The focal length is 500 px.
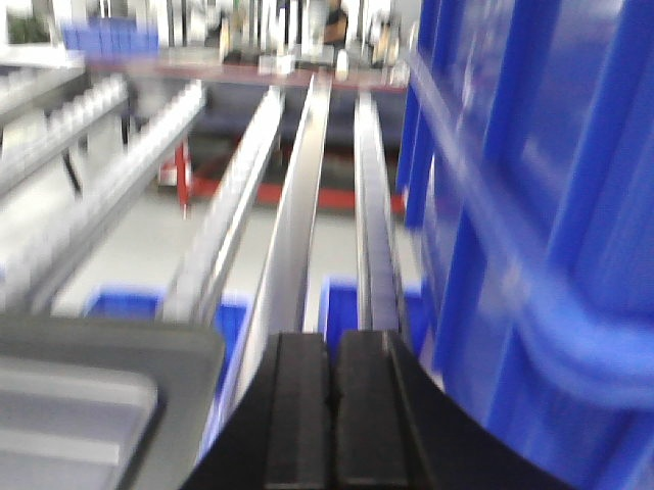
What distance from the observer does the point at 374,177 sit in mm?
663

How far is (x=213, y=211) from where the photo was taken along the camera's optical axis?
58.0cm

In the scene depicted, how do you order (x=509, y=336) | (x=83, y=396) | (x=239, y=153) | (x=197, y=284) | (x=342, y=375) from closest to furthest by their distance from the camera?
(x=342, y=375), (x=509, y=336), (x=83, y=396), (x=197, y=284), (x=239, y=153)

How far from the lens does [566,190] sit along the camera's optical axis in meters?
0.185

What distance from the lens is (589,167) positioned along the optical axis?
0.586 ft

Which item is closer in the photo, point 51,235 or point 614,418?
point 614,418

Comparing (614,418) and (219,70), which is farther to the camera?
(219,70)

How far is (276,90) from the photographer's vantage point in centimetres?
93.6

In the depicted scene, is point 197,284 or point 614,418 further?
point 197,284

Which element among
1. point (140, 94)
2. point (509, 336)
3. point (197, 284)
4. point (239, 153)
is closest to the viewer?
point (509, 336)

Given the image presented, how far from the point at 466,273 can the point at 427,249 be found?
0.180 metres

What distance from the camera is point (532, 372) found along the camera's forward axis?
228 mm

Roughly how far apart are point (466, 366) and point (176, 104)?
0.724 metres

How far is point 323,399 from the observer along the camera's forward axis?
3.48 inches

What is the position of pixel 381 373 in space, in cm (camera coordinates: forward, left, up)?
(9.6, -1.0, -2.8)

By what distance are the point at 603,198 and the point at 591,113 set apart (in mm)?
30

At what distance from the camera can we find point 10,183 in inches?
26.19

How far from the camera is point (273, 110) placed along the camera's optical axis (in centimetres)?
86.9

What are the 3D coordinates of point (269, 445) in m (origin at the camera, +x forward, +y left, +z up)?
(0.076, 0.009, -0.033)

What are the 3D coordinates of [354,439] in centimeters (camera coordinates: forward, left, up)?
(7.9, -0.4, -3.3)

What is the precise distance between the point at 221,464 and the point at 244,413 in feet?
0.044

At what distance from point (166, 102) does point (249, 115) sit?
0.168m

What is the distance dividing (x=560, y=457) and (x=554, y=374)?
81mm
